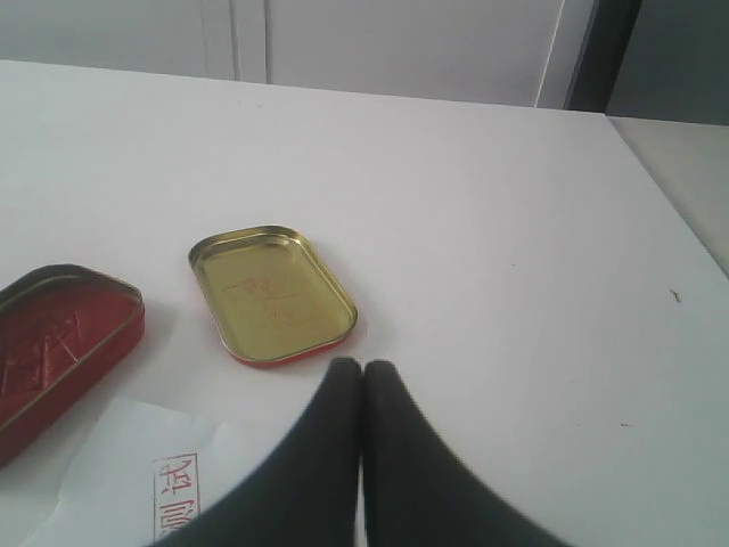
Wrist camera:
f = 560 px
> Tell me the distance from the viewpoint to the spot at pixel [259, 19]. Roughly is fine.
I'd estimate 0.78 m.
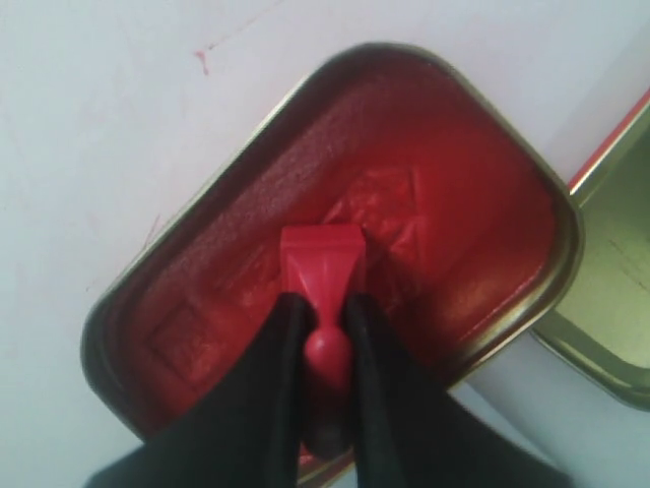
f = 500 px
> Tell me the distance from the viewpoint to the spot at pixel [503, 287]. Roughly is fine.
I'd estimate 0.15 m.
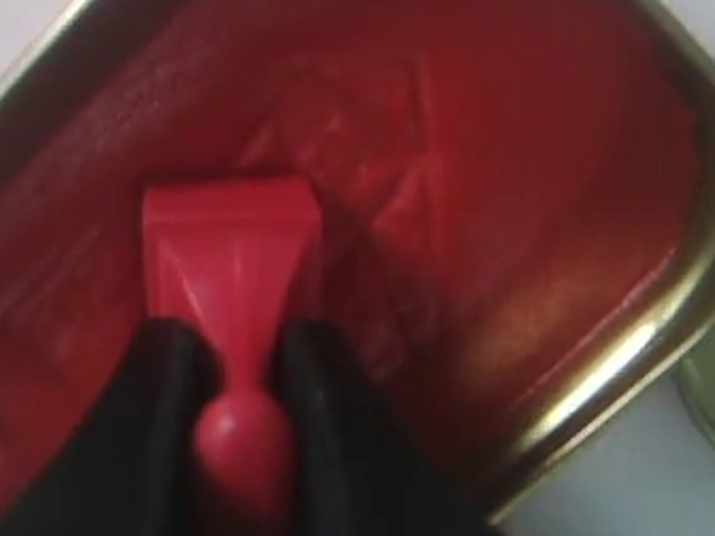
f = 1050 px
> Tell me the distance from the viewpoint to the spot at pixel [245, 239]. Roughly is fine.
I'd estimate 0.11 m.
